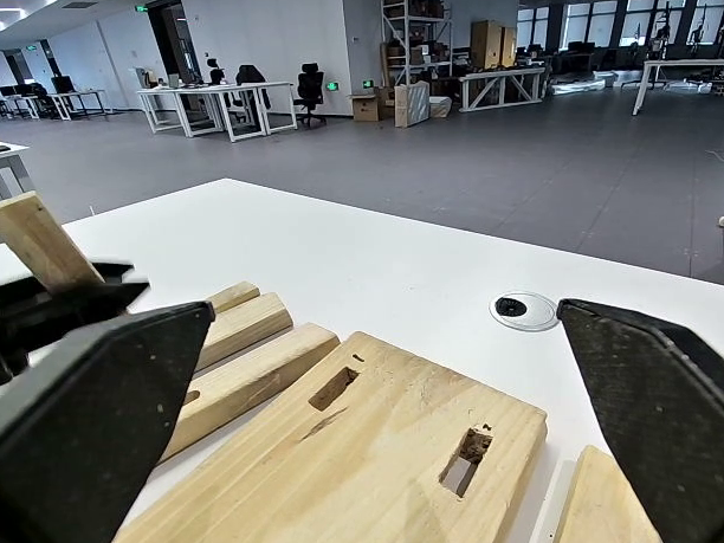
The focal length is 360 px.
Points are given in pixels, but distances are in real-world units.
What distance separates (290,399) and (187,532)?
0.245 ft

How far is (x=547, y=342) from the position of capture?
0.271 m

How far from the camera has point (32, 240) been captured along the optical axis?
21.3 cm

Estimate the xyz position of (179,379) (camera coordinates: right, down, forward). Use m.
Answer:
(-0.040, 0.024, 0.079)

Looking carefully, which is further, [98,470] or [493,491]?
[493,491]

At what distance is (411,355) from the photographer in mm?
228

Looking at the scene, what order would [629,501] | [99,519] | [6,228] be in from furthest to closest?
[6,228], [629,501], [99,519]

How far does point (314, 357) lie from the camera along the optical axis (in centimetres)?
25.3

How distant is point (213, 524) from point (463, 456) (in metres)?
0.118

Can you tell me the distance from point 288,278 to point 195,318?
31.8cm

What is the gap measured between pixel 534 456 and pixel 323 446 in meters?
0.104

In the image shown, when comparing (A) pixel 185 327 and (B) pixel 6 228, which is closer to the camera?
(A) pixel 185 327

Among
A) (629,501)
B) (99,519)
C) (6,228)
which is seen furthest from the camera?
(6,228)

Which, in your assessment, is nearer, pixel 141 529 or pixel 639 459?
pixel 639 459

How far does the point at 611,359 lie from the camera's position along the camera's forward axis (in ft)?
0.234

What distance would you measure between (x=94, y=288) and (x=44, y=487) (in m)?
0.215

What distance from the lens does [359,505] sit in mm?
150

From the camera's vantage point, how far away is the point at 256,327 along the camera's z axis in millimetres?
303

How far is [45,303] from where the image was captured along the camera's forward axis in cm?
21.8

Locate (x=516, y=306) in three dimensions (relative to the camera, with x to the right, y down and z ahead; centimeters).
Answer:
(13.6, 3.1, 31.0)

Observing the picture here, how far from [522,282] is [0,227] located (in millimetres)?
383

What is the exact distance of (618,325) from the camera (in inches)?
2.71

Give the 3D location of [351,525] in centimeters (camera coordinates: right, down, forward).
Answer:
(-0.4, 10.5, 14.3)
